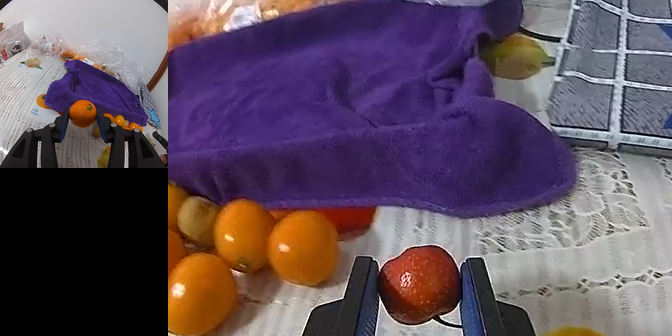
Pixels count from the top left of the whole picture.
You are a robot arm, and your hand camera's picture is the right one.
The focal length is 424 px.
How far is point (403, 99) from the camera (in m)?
0.266
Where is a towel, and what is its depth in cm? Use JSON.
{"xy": [308, 100], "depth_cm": 29.7}
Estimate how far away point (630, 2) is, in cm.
26.0
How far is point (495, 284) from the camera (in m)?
0.162
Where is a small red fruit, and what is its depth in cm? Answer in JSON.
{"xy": [417, 286], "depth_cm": 10.8}
